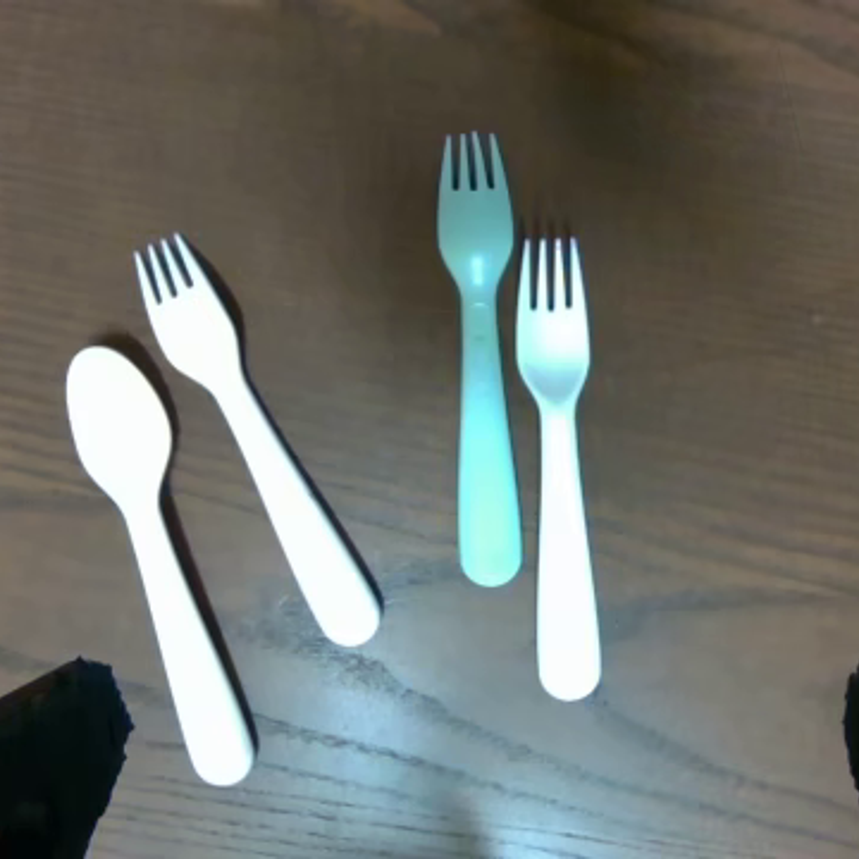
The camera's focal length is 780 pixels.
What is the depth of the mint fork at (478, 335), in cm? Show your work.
True size ~ 16.0 cm
Edge pixels: (473, 134), (486, 585)
Size in the image = sqrt((486 - 473)**2 + (585 - 134)**2) = 451 px
Depth = focal length * true size / size in the image = 780 * 16.0 / 451 = 27.7 cm
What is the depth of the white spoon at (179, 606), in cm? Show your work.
True size ~ 16.2 cm
Edge pixels: (93, 346), (238, 781)
Size in the image = sqrt((238 - 93)**2 + (781 - 346)**2) = 459 px
Depth = focal length * true size / size in the image = 780 * 16.2 / 459 = 27.5 cm
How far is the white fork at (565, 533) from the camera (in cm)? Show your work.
True size ~ 15.4 cm
Edge pixels: (548, 267), (576, 698)
Size in the image = sqrt((576 - 548)**2 + (698 - 267)**2) = 432 px
Depth = focal length * true size / size in the image = 780 * 15.4 / 432 = 27.8 cm
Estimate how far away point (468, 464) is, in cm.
27.7
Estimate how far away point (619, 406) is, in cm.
27.9
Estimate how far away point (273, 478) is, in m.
0.275
